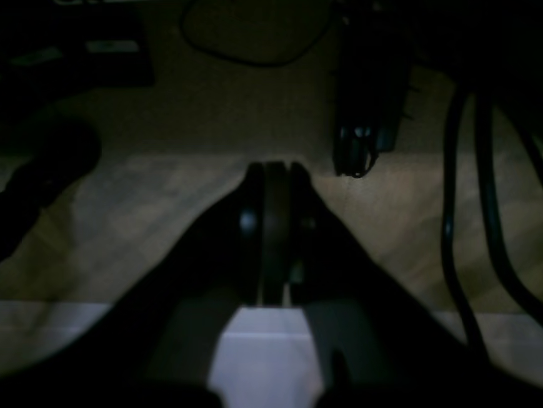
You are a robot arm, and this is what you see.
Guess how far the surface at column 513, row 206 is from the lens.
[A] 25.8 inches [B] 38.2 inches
B

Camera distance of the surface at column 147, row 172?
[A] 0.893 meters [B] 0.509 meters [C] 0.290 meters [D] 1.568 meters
A

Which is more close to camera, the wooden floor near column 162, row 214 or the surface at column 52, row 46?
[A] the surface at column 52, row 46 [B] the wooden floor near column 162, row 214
A

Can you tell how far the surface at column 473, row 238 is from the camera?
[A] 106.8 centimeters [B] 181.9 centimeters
A

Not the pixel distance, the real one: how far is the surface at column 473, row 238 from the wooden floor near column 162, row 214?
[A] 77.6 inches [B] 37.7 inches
B

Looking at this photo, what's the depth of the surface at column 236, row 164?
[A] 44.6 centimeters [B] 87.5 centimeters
B

